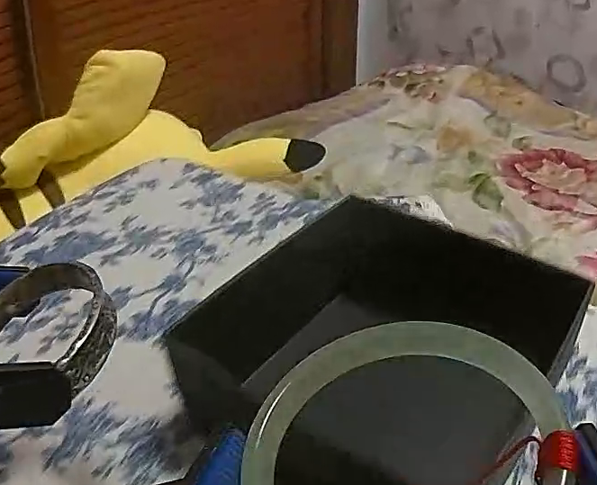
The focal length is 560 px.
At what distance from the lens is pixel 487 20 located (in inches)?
76.07

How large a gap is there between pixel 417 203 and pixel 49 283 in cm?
71.7

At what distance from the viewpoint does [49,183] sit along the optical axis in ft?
2.11

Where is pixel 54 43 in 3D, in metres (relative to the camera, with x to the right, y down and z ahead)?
(-0.410, -0.326, 0.809)

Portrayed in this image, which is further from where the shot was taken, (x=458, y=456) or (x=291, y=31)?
(x=291, y=31)

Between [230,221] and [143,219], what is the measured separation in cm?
6.8

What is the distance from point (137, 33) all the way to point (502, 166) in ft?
2.43

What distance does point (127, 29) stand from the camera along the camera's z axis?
917mm

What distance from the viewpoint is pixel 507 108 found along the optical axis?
124.6 centimetres

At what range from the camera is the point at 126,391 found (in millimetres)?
257

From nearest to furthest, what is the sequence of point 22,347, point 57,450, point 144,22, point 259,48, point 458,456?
point 458,456 < point 57,450 < point 22,347 < point 144,22 < point 259,48

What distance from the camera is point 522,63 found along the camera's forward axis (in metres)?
1.92

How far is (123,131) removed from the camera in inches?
26.71

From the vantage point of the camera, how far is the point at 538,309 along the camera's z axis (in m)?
0.23

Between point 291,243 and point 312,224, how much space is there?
0.050 feet

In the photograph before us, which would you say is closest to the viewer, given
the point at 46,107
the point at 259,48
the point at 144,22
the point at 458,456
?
the point at 458,456

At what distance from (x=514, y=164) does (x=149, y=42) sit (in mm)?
748

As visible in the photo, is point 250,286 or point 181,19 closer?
point 250,286

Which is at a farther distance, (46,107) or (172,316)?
(46,107)

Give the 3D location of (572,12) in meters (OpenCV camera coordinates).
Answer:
(0.935, -0.858, 1.698)

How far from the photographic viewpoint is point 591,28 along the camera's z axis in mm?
1677

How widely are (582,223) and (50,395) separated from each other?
2.992 ft

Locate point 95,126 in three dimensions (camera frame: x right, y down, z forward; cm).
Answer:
(-25.2, -14.4, 64.3)
